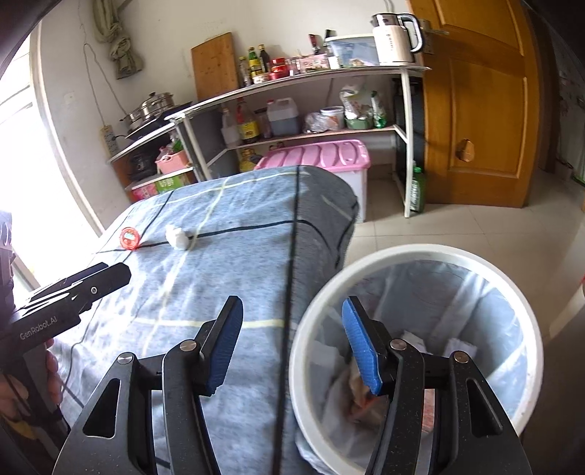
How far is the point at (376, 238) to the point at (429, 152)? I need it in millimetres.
Approximately 527 millimetres.
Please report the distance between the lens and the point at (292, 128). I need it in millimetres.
Approximately 1115 millimetres.
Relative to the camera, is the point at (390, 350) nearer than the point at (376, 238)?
Yes.
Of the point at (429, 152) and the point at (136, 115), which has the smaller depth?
The point at (429, 152).
